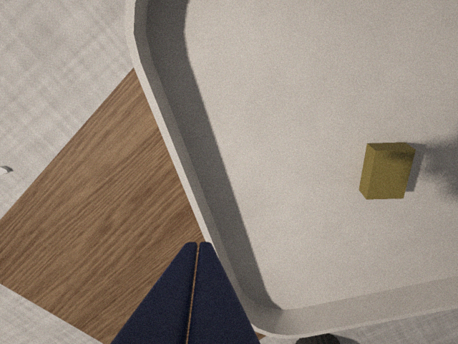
what move, relative to the hand itself, reaches the surface at (47, 329)
[A] 0.172 meters right, 0.212 meters up and 0.132 meters forward
[B] 0.172 meters right, 0.212 meters down and 0.132 meters forward
[C] 0.172 meters left, 0.212 meters up and 0.132 meters forward
[D] 0.172 meters left, 0.212 meters down and 0.132 meters forward
Answer:
D
what move, relative to the hand itself, reaches the surface at (85, 55)
[A] 0.081 meters left, 0.049 meters down and 0.130 meters forward
[B] 0.081 meters right, 0.049 meters down and 0.130 meters forward
[C] 0.081 meters left, 0.049 meters up and 0.130 meters forward
[D] 0.081 meters right, 0.049 meters up and 0.130 meters forward
Answer:
C
what move, relative to the hand itself, reaches the surface at (288, 56)
[A] 0.049 meters right, 0.049 meters down and 0.125 meters forward
[B] 0.049 meters left, 0.049 meters down and 0.125 meters forward
[C] 0.049 meters right, 0.049 meters up and 0.125 meters forward
[D] 0.049 meters left, 0.049 meters up and 0.125 meters forward
Answer:
C
